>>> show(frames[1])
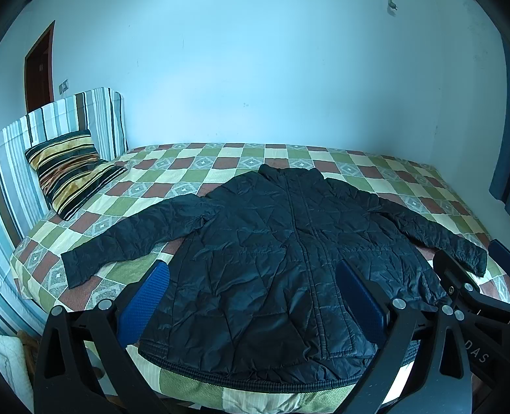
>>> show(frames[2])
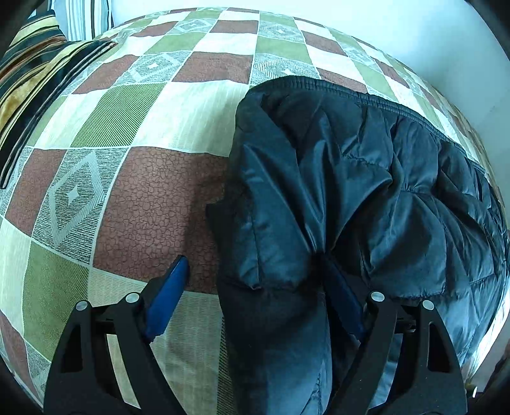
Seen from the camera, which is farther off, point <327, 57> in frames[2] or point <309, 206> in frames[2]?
point <327, 57> in frames[2]
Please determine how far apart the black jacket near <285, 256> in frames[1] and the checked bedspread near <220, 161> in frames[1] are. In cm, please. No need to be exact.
58 cm
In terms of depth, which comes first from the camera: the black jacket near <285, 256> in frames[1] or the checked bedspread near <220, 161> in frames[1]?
the black jacket
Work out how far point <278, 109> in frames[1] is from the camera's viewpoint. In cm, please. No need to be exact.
94 cm
